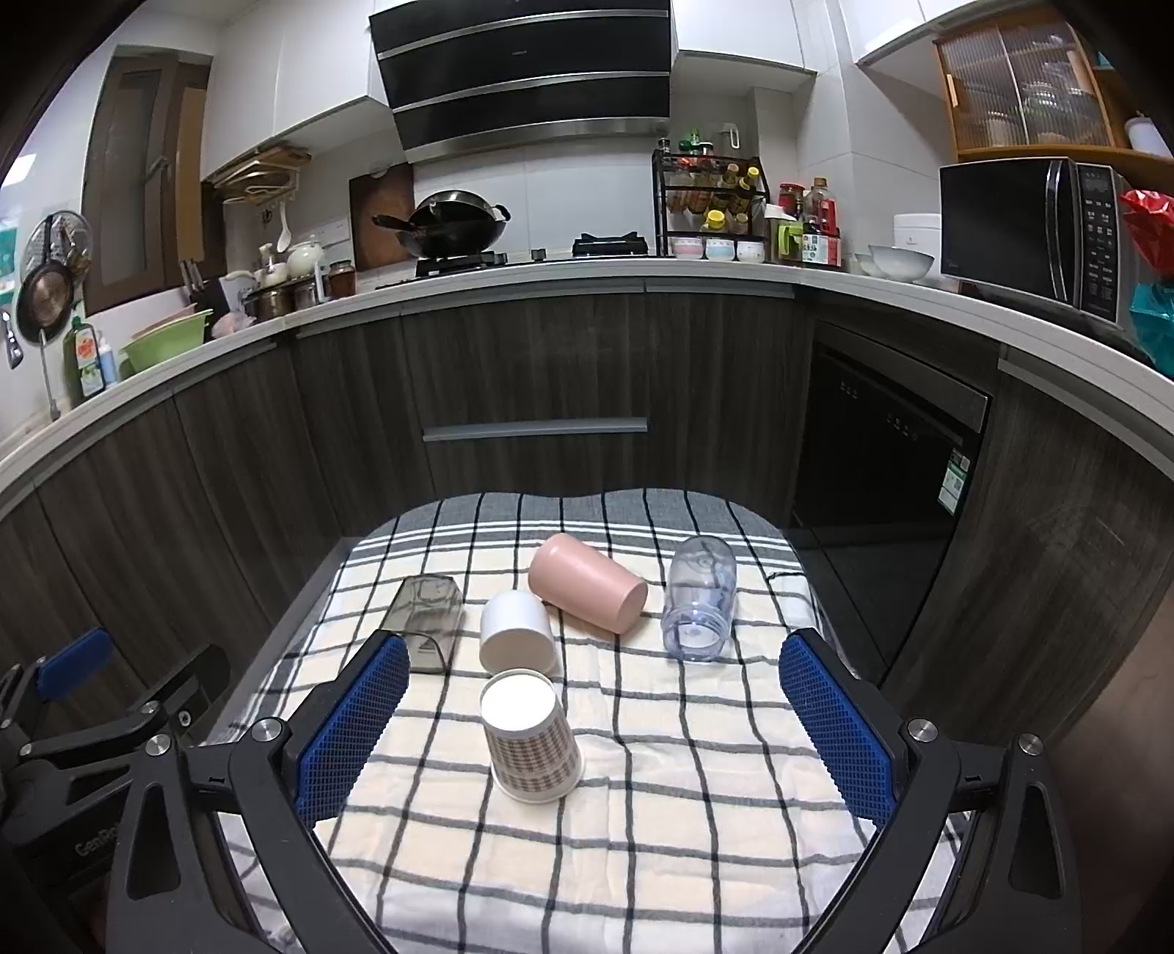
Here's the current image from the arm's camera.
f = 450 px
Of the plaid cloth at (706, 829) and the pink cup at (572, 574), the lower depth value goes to the plaid cloth.
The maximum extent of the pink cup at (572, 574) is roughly 119 mm.
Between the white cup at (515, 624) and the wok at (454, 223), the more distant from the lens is the wok.
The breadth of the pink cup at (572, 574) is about 66 mm.
